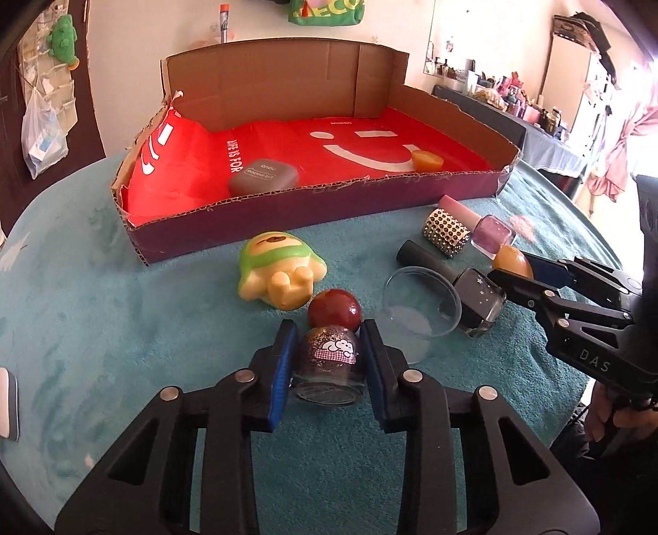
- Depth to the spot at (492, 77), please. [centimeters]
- Approximately 105.5 cm.
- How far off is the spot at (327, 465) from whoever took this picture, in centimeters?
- 8.3 cm, roughly.
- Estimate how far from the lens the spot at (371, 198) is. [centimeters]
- About 17.6 cm.
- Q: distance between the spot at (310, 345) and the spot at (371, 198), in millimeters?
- Close to 118 mm.
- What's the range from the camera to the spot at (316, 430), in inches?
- Around 3.7 in.
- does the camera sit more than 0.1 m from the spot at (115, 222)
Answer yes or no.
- Yes
